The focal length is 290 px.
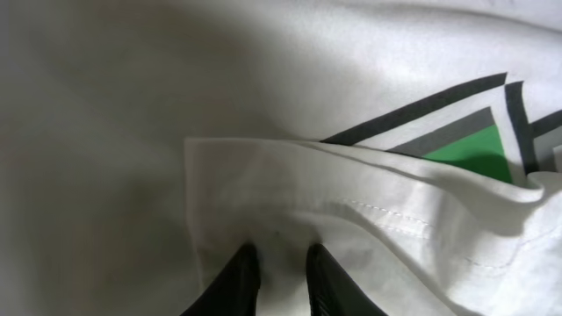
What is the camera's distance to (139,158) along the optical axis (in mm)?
86

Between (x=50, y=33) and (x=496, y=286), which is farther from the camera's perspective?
(x=496, y=286)

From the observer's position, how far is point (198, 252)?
0.092m

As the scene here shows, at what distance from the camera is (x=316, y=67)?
0.092 m

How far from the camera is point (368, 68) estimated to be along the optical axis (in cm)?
9.5

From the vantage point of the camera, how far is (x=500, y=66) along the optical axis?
103 millimetres

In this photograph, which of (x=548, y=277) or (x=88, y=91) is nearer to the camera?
(x=88, y=91)

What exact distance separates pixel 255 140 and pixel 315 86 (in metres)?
0.026

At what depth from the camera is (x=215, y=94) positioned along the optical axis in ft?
0.290

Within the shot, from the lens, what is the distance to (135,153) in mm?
86

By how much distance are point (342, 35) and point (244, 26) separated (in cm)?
3.2

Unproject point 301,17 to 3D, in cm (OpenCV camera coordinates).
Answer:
(0.6, -4.5, 9.1)

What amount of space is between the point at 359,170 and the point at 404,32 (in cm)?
4.9

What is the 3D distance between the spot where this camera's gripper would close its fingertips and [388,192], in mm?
44

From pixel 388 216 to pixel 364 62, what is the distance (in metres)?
0.053

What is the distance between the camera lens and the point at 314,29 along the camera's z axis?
0.091 meters

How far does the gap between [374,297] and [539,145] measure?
8.7cm

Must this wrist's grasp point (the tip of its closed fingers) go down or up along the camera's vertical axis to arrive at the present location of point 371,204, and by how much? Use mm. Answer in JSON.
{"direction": "up", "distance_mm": 18}

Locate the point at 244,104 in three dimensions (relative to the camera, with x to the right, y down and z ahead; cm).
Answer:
(-1.2, -1.7, 8.9)

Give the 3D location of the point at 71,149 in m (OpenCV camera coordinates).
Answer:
(-0.062, -0.003, 0.083)

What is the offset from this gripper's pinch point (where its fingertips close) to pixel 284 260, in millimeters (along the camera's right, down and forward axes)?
(1, 1, 2)

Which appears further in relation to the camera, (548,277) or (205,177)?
(548,277)

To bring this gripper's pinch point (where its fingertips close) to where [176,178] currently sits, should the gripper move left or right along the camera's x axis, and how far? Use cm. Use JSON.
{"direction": "left", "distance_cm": 3.2}

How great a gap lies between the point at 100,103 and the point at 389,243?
0.104 m

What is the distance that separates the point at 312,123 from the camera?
0.093 metres
